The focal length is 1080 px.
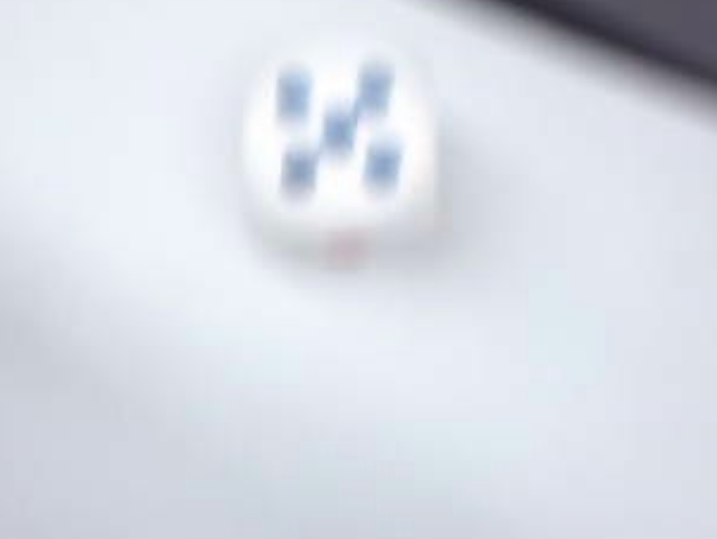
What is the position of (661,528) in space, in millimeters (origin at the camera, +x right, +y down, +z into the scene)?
(132, 112, 489)

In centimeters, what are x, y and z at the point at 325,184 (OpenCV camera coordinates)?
(-1.4, -3.5, 45.0)

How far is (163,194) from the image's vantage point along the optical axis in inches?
21.29

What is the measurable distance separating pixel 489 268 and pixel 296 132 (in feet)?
0.411

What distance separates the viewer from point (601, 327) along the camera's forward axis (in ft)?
1.688

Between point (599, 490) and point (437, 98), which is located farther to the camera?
point (437, 98)

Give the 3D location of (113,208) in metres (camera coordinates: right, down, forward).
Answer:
(-0.123, -0.030, 0.540)

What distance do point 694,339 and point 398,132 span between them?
175 millimetres

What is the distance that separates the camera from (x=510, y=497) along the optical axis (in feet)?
1.622

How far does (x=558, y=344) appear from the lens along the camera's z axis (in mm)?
513

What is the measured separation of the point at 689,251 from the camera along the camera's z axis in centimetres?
52.2

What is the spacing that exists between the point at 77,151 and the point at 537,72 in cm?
23.9

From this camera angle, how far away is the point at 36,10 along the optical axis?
0.572 meters

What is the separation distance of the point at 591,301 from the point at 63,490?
0.259 metres

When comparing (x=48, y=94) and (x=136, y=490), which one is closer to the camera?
(x=136, y=490)

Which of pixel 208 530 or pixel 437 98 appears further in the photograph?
pixel 437 98

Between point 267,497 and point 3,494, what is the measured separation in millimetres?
120

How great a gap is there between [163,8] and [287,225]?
18.5cm

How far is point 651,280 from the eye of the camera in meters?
0.520

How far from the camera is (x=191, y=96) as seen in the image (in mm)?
555

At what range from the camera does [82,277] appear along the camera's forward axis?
53.0cm
